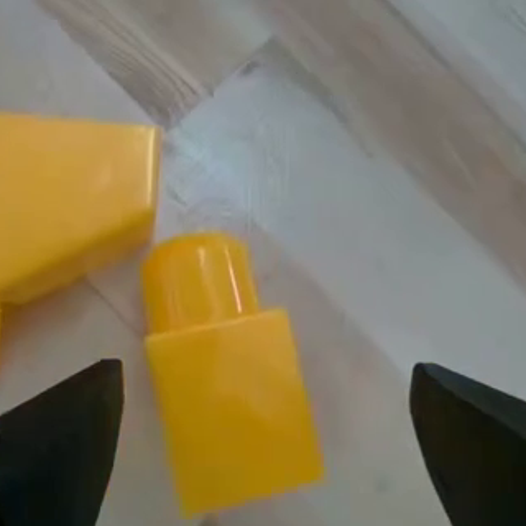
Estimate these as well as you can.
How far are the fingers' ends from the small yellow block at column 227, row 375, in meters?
0.009
